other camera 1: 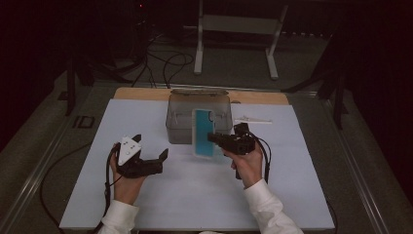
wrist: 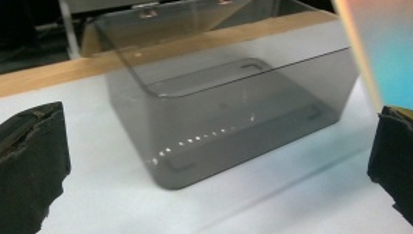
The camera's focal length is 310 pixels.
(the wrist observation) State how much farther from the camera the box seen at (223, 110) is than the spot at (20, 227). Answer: It's 0.167 m deeper.
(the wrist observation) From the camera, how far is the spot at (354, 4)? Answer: Somewhere near 0.167 m.
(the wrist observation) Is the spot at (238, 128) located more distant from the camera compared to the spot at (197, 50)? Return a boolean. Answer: False
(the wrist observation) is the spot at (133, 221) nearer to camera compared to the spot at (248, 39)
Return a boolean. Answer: True
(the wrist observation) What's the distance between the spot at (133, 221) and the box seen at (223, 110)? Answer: I'd say 0.112 m.
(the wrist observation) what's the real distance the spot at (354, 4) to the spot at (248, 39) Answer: 0.273 m or so.
